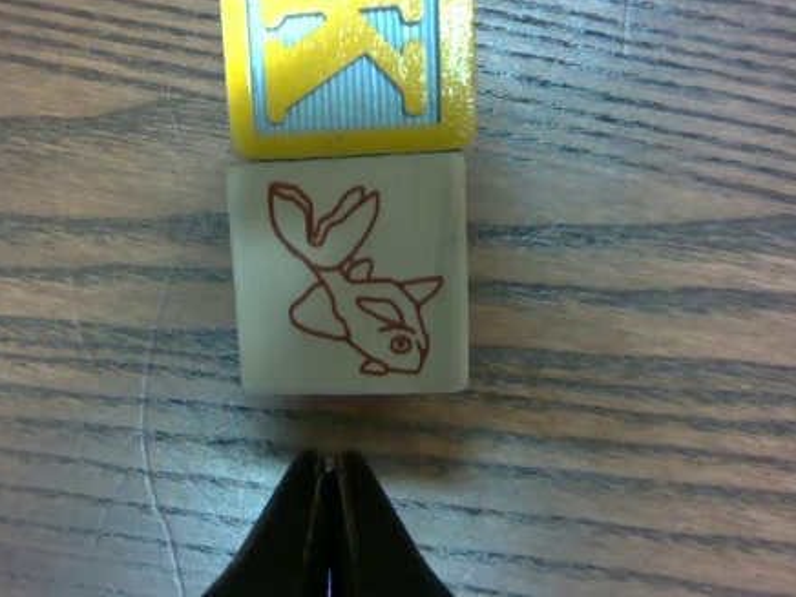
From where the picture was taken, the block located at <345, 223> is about seven centimetres away.
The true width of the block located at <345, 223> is three centimetres.
